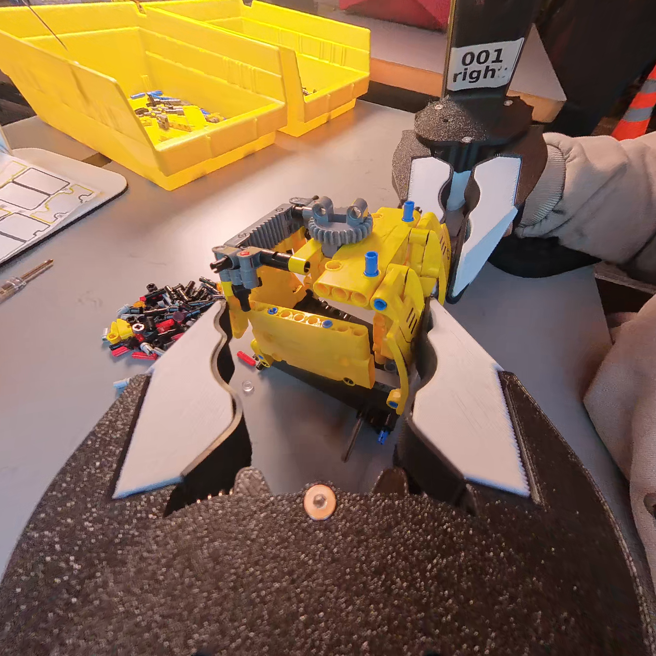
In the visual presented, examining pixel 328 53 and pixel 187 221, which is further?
pixel 328 53

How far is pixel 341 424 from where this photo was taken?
187mm

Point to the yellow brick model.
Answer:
(340, 301)

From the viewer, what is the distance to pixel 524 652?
0.037m

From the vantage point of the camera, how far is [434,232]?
12.4 centimetres

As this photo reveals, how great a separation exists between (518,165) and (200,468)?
0.721 feet

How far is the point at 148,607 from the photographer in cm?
4.0

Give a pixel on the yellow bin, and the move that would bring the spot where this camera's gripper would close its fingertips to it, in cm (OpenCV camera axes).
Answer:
(199,149), offset (-14.1, -18.1, 14.8)

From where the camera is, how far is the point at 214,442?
0.067 meters

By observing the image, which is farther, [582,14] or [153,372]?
[582,14]

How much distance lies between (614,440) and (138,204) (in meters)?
0.471

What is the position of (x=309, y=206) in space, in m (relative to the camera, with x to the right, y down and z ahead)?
(-0.010, -0.065, 0.147)

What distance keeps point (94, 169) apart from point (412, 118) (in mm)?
520

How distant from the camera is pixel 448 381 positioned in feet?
0.279

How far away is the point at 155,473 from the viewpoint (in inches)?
2.38

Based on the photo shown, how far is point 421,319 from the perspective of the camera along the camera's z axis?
0.411 feet

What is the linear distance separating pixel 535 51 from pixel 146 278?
108.0 centimetres

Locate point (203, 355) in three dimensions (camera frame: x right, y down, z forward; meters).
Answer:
(-0.043, 0.009, 0.094)

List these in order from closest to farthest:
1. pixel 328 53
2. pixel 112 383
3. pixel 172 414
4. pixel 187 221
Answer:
1. pixel 172 414
2. pixel 112 383
3. pixel 187 221
4. pixel 328 53
